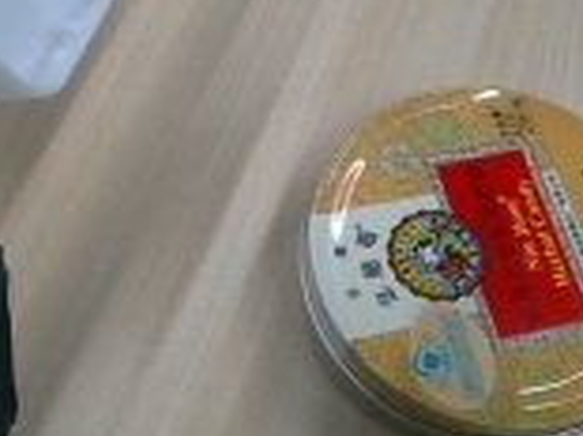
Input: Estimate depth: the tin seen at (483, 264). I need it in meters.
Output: 0.150 meters
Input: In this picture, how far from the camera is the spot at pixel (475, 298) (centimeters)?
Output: 14.7 centimeters
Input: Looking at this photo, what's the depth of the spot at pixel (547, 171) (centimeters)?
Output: 16.0 centimeters
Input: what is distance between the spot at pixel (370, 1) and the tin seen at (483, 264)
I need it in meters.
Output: 0.086 meters
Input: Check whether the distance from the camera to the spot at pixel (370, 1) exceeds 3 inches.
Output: Yes
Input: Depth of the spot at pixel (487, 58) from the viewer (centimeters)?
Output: 20.2 centimeters
